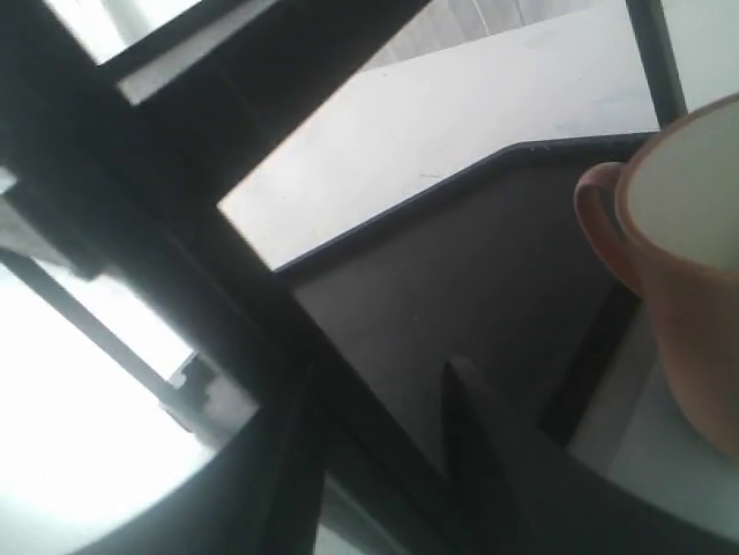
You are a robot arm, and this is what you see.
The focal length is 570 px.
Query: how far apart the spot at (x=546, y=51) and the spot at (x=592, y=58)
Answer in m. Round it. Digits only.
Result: 0.07
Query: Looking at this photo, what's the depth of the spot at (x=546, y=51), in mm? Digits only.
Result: 525
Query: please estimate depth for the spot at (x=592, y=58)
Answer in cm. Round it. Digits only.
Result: 46
